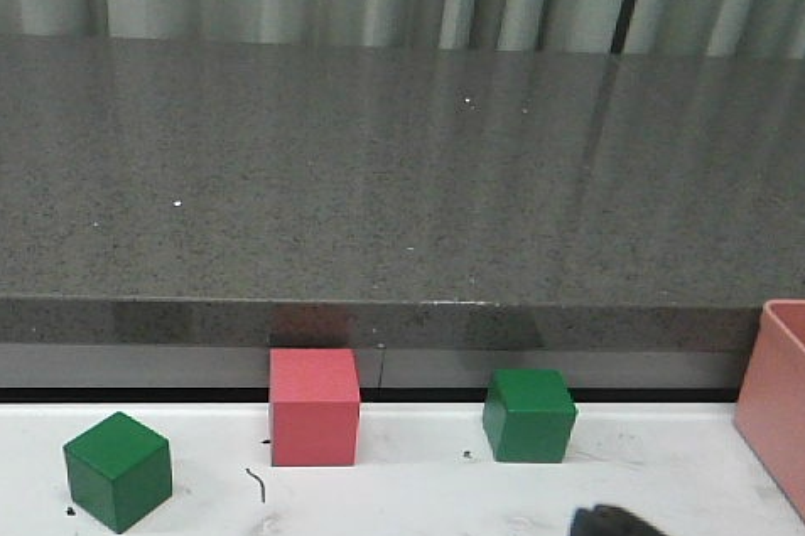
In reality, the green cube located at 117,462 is 3 inches wide.
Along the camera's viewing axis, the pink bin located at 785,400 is 22 inches out.
